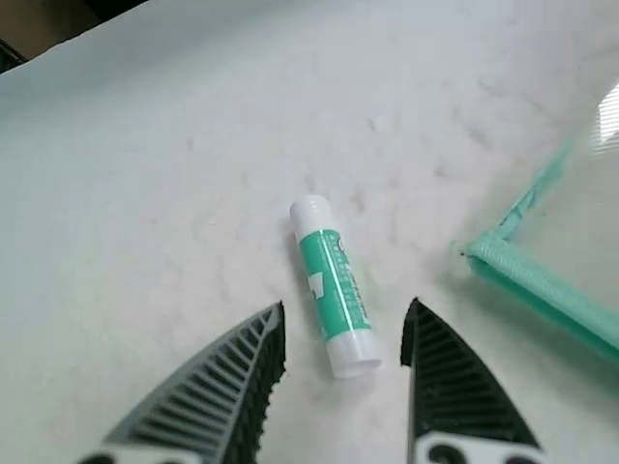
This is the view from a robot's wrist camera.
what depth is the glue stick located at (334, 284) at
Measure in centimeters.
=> Depth: 19.1 centimeters.
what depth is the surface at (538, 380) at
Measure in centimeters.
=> Depth: 16.7 centimeters.
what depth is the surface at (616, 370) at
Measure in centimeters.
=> Depth: 16.1 centimeters.
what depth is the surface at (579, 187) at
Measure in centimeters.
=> Depth: 19.7 centimeters.
